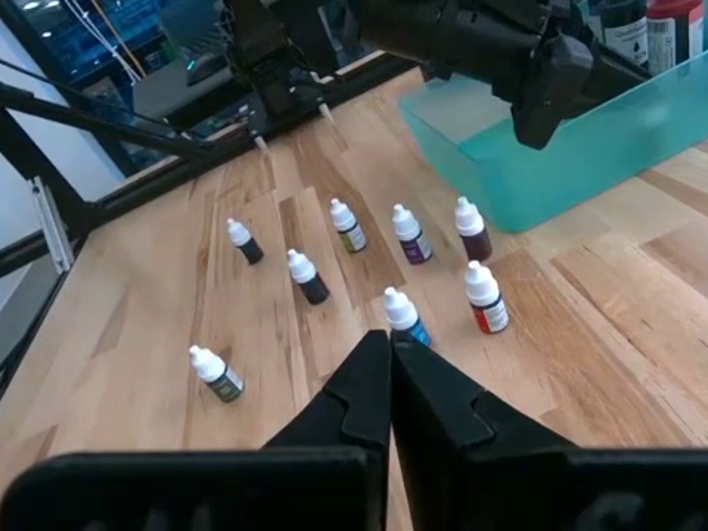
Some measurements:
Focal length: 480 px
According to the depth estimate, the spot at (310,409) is 7 cm from the camera.
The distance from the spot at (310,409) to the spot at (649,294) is 26 cm.
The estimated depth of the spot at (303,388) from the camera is 32 cm.
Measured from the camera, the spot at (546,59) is 27 cm away.
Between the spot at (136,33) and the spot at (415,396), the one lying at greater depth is the spot at (136,33).
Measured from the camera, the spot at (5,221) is 237 cm away.
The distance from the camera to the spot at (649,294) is 27 cm.
